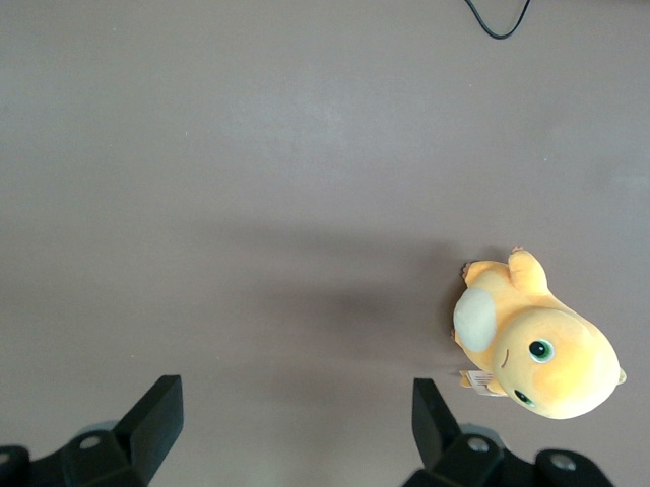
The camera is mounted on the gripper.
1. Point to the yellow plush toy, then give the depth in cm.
(533,350), 43 cm
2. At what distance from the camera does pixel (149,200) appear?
About 57 cm.
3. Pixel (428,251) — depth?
About 59 cm.
